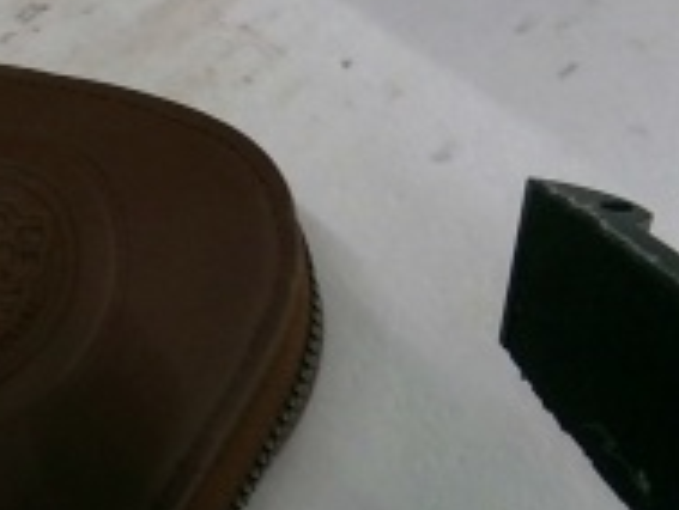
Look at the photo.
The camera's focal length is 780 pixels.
distance camera the spot at (x=501, y=501)
Reply in plain English.
Its depth is about 12.6 centimeters.

Is the spot at (x=529, y=167) less than 20 centimeters away from where the picture was taken? Reply YES or NO.
YES.

The spot at (x=418, y=102) or the spot at (x=199, y=181), farther from camera? Reply in plain English.
The spot at (x=418, y=102) lies farther out.

How far away from the viewer does the spot at (x=163, y=242) sit? Reply in plain English.
Approximately 12.0 centimeters.

